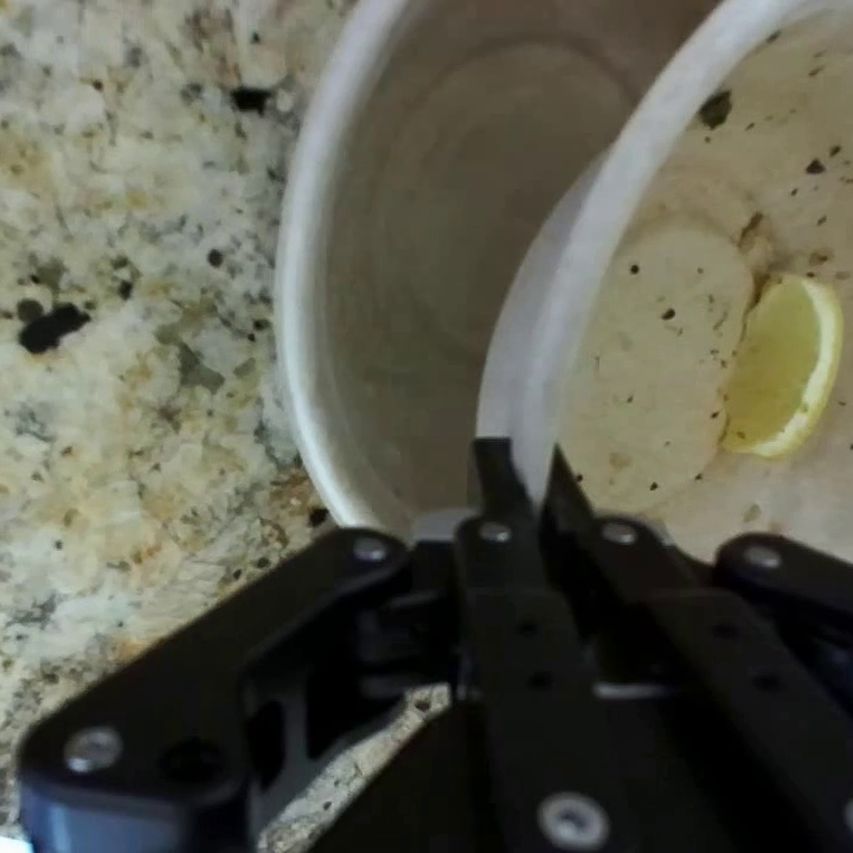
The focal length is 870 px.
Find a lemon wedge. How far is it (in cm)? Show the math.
Location: (783, 365)
Edges: (758, 456), (813, 278)
Size in the image = sqrt((813 - 758)^2 + (456 - 278)^2) = 186 px
Actual size: about 5.3 cm
Distance from the camera = focal length * actual size / size in the image = 870 * 5.3 / 186 = 24.8 cm
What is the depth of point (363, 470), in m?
0.216
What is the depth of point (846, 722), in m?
0.081
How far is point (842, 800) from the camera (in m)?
0.071
